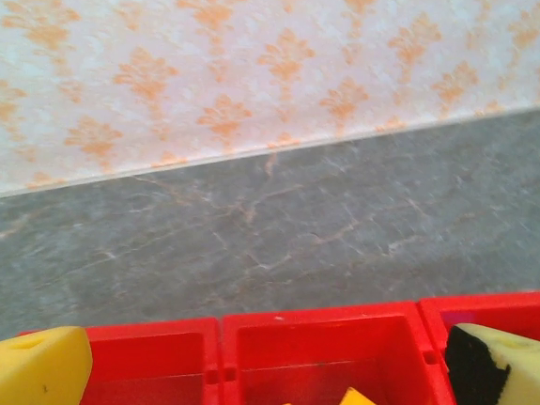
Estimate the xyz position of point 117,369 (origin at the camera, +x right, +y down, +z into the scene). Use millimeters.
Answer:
(-103, 113, 243)

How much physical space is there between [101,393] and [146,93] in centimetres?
27.2

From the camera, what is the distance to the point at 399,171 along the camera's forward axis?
0.411 meters

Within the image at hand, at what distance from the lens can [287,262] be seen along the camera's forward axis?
1.097 feet

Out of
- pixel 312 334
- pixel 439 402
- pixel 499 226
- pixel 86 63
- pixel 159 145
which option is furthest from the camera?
pixel 159 145

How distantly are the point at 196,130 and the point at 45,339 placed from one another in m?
0.354

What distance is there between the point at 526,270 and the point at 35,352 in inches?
14.89

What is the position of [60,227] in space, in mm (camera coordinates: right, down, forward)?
(-209, 25, 359)

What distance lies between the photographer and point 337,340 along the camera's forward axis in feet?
0.773

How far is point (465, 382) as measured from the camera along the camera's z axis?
0.281 ft

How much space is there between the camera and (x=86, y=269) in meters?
0.328

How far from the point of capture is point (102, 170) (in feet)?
1.343

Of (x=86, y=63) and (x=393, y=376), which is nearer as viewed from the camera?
(x=393, y=376)

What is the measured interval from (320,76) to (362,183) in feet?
0.410

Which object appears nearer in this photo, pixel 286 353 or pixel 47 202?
pixel 286 353

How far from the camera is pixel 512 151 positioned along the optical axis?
0.433 m

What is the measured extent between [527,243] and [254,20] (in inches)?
12.96

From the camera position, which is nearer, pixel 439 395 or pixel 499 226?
pixel 439 395

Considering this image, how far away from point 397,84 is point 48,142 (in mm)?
395

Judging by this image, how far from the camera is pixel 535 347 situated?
0.251ft

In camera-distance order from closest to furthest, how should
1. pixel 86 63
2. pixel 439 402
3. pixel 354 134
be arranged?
1. pixel 439 402
2. pixel 86 63
3. pixel 354 134

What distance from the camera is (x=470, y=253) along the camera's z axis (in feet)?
1.125

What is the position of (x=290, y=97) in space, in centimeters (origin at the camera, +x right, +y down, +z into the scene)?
(2.3, -11.7, 41.5)
